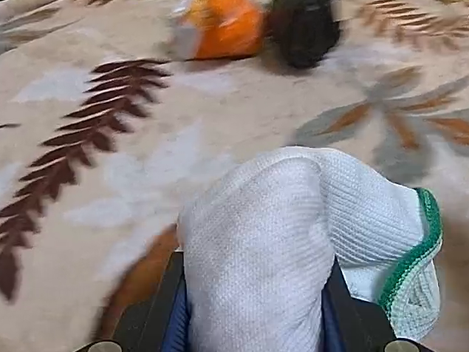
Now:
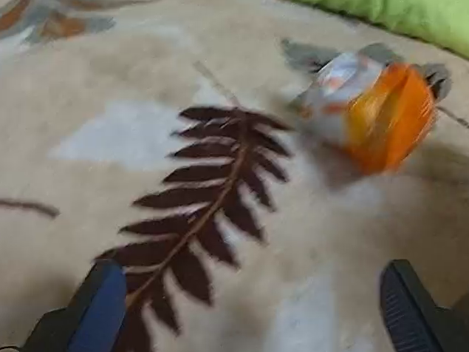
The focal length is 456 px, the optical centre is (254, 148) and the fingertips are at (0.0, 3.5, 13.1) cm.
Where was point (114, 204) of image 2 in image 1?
[53, 117]
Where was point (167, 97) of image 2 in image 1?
[82, 63]
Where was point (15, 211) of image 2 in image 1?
out of view
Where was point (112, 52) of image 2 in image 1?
[42, 45]
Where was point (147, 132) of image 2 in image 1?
[70, 82]
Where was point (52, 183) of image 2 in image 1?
[14, 113]
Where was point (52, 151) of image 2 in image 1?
[12, 99]
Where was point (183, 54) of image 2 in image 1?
[90, 41]
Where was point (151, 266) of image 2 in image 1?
[76, 142]
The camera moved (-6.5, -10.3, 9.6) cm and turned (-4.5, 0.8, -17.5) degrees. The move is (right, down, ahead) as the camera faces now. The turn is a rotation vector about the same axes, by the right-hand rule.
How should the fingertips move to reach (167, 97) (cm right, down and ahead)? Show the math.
In image 1: (82, 63)
Lens distortion: too large to triangulate
Estimated depth ~ 23.0 cm
Right of the camera = (x - centre x) * depth / focal length = (167 - 254) * 23.0 / 456 = -4.4 cm
Down from the camera = (y - centre y) * depth / focal length = (97 - 148) * 23.0 / 456 = -2.6 cm
Offset = (right, down, depth) - fingertips = (-4.4, -2.6, 23.0) - (0.0, 3.5, 13.1) = (-4.4, -6.1, 9.9) cm
If I closed now, would that point be between the fingertips? no
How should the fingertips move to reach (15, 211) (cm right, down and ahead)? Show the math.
In image 1: out of view, so can't triangulate
Estimated depth ~ 15.5 cm
Right of the camera ~ -9.1 cm
Down from the camera ~ 2.4 cm
Offset = (right, down, depth) - fingertips = (-9.1, 2.4, 15.5) - (0.0, 3.5, 13.1) = (-9.1, -1.1, 2.4) cm
If I closed now, would that point be between the fingertips? no
